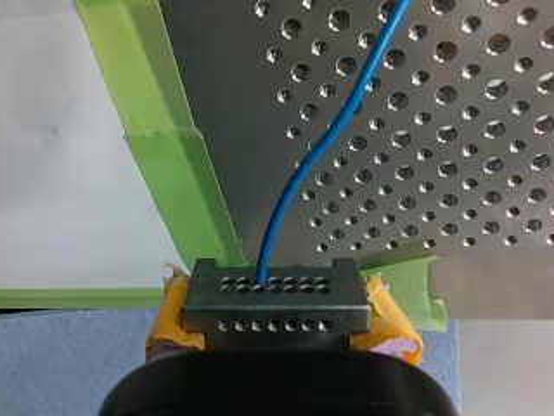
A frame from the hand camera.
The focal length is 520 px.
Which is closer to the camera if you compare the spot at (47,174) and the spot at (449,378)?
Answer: The spot at (47,174).
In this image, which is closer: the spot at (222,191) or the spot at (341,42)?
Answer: The spot at (341,42).
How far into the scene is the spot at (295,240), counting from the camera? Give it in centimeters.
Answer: 31.0 cm.
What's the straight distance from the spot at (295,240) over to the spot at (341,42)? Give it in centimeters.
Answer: 12.5 cm.
